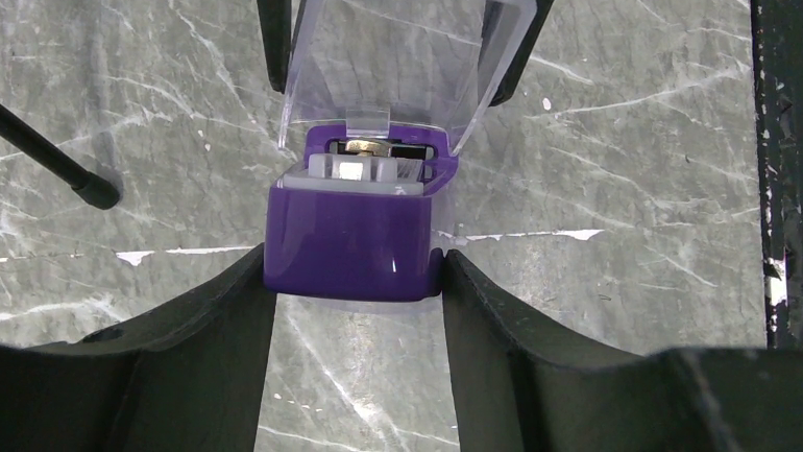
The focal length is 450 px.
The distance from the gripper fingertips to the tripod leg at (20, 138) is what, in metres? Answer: About 0.217 m.
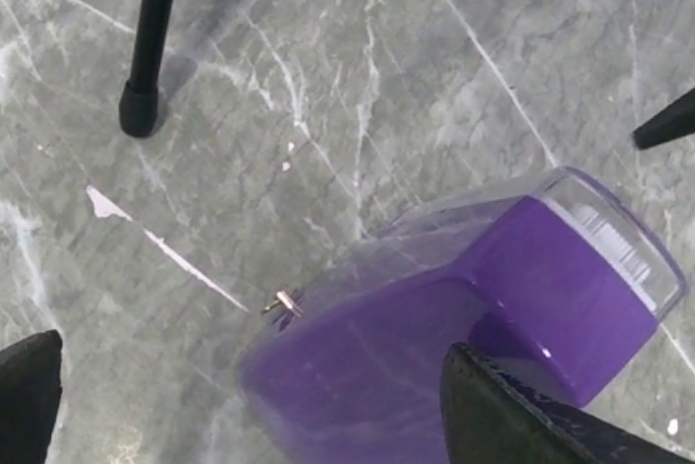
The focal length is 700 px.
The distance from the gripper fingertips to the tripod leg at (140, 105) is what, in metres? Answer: About 0.207 m.
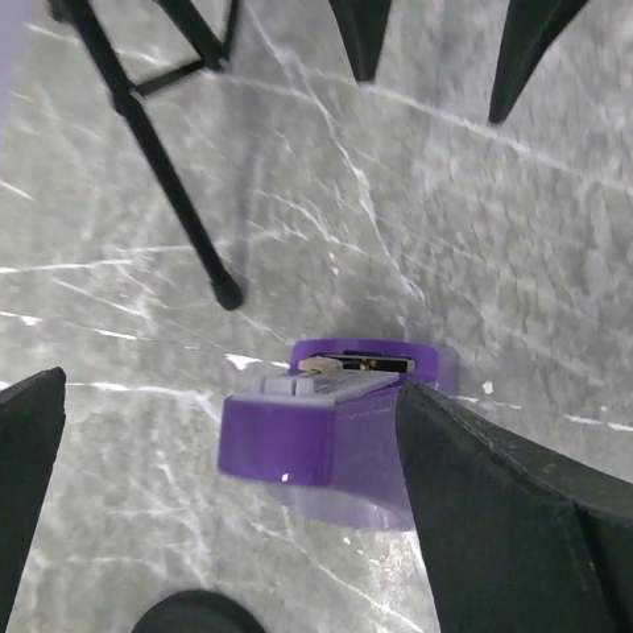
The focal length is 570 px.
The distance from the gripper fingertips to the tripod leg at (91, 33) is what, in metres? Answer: About 0.213 m.
